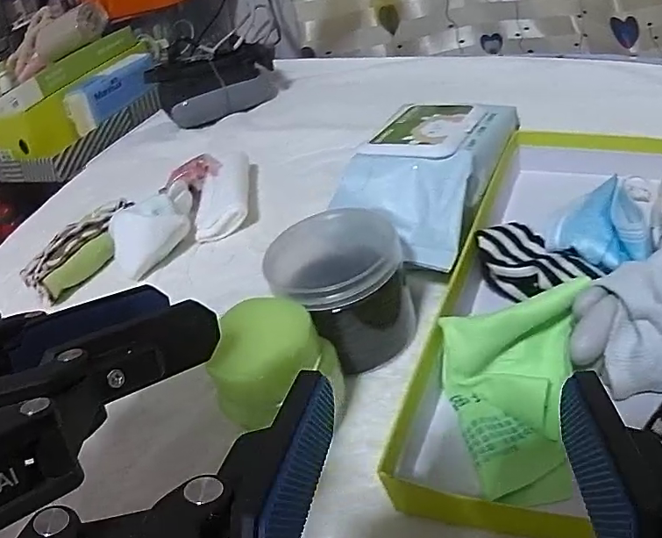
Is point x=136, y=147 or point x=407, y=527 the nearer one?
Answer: point x=407, y=527
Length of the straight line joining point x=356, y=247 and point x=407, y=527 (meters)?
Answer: 0.13 m
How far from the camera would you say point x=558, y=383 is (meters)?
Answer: 0.22 m
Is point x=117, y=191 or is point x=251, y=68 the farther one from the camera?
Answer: point x=251, y=68
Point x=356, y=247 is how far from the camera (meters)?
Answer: 0.26 m
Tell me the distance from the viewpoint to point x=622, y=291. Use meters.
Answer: 0.20 m
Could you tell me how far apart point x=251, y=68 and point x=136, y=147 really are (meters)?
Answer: 0.18 m
